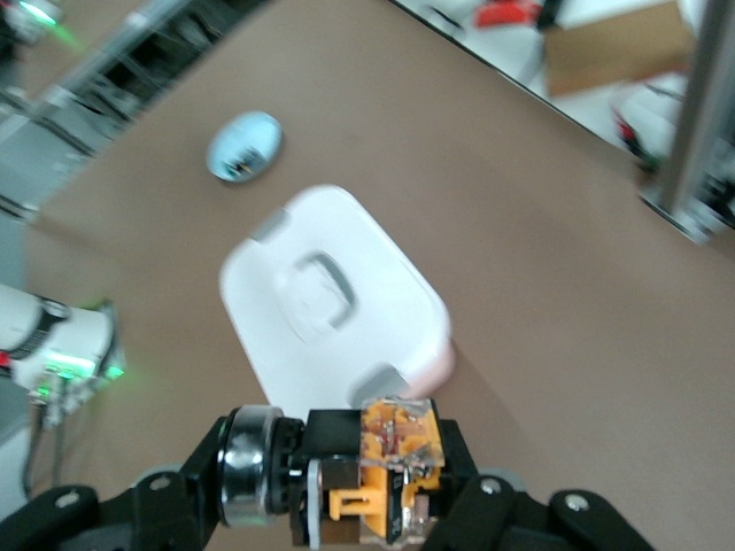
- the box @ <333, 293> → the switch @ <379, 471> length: 17.7 inches
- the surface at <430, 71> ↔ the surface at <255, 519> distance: 36.7 inches
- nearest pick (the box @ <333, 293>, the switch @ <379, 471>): the switch
